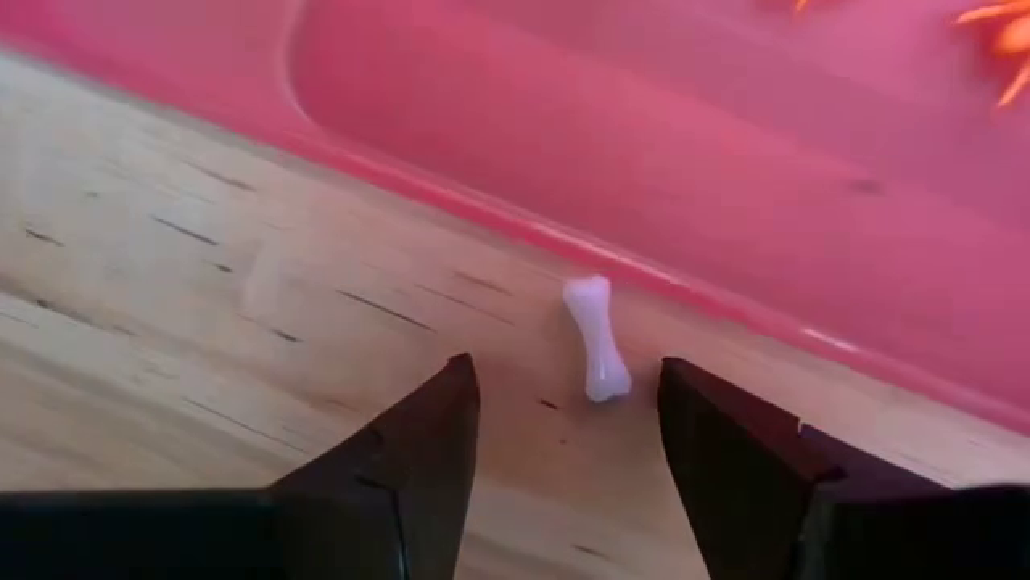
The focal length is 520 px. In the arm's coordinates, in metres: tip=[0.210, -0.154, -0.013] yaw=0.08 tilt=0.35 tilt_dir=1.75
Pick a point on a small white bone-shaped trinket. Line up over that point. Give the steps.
Small white bone-shaped trinket: pixel (594, 335)
Spot straight below the gripper: (575, 378)
Offset right in the picture ≈ 0.004 m
Offset up in the picture ≈ 0.009 m
Picture right, in the arm's axes = (cos(yaw), sin(yaw)) = (cos(0.08), sin(0.08)) = (0.997, 0.080)
Picture up, in the arm's axes = (-sin(yaw), cos(yaw)) = (-0.080, 0.997)
Move = offset right × picture right + offset up × picture up = 0.004 × (0.997, 0.080) + 0.009 × (-0.080, 0.997) = (0.003, 0.009) m
Target = tip + move = (0.210, -0.154) + (0.003, 0.009) = (0.213, -0.145) m
Length of the move = √(0.003² + 0.009²) = 0.009 m
Lined up already (within 0.02 m)? 0.009 < 0.02, so yes
